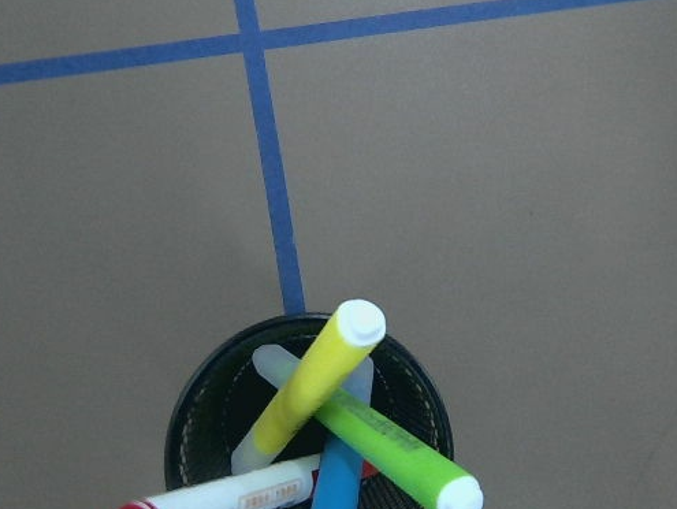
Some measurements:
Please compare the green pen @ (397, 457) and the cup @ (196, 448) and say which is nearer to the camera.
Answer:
the green pen
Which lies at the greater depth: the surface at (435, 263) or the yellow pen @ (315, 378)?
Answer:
the surface at (435, 263)
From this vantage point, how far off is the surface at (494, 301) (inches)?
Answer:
11.7 in
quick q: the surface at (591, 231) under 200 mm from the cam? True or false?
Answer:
false
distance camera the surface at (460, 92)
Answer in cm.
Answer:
30.7 cm
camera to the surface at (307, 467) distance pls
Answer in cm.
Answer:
23.1 cm
